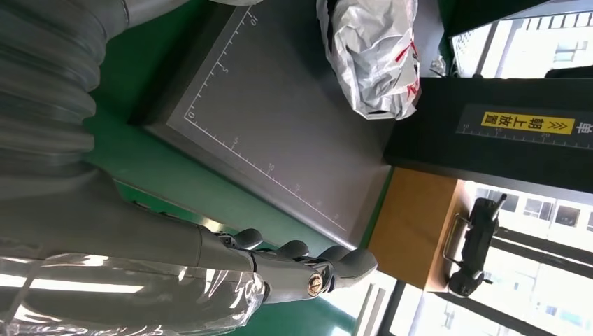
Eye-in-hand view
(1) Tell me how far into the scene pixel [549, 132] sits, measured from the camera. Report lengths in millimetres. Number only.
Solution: 346
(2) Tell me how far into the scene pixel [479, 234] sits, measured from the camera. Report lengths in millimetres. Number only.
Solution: 522
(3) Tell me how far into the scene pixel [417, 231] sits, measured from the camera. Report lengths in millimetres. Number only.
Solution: 513
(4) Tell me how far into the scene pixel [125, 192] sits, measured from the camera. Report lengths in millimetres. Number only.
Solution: 227
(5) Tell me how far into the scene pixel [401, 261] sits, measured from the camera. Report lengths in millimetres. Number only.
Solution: 516
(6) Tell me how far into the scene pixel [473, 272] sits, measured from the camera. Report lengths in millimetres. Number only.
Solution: 512
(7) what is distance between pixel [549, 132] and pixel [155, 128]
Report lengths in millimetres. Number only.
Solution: 416
